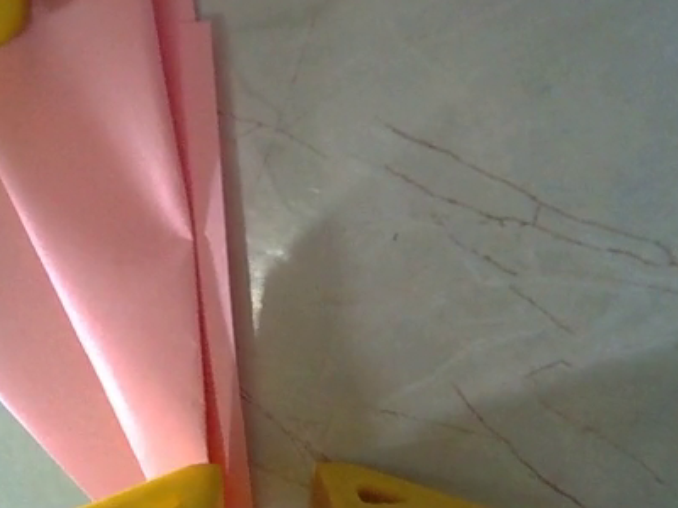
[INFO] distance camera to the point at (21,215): 3.7 in.
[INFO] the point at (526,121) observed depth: 2.7 in.
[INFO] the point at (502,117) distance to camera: 2.7 in.
